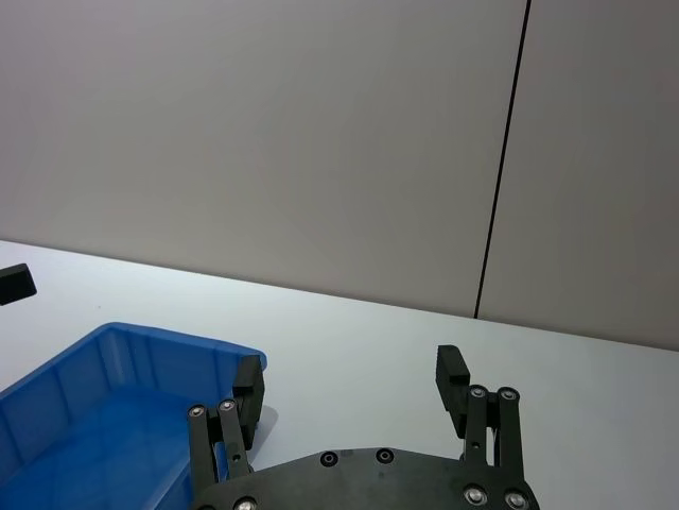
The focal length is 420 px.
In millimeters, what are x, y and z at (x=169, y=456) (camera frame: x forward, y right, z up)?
(355, -145, -172)

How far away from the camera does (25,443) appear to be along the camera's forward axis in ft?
1.094

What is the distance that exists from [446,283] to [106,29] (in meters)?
0.577

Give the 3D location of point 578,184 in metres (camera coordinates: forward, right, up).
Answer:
(0.474, 0.275, 0.081)

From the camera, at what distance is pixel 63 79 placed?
0.611 m

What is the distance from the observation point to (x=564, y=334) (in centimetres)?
53.0

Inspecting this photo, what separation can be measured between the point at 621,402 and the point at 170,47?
680 mm

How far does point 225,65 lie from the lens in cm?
54.1

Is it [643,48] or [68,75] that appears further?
[68,75]

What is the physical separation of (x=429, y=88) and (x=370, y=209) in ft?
0.542

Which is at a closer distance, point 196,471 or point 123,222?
point 196,471

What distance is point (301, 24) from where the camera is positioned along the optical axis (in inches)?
19.54

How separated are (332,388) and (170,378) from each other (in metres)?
0.164

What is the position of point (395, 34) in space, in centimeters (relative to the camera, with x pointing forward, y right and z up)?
(47.3, 6.5, 25.1)

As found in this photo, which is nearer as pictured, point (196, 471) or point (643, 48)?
point (196, 471)

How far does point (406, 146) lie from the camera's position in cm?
51.6

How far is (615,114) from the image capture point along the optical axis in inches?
17.24

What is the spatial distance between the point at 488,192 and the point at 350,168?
0.175 m

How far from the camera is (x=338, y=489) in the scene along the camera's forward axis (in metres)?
0.096

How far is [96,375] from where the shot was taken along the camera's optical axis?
0.395 m

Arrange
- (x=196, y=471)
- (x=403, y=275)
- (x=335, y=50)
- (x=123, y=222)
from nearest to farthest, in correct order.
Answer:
(x=196, y=471) < (x=335, y=50) < (x=403, y=275) < (x=123, y=222)

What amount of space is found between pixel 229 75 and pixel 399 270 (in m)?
0.344

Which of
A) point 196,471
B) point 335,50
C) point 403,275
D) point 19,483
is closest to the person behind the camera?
point 196,471
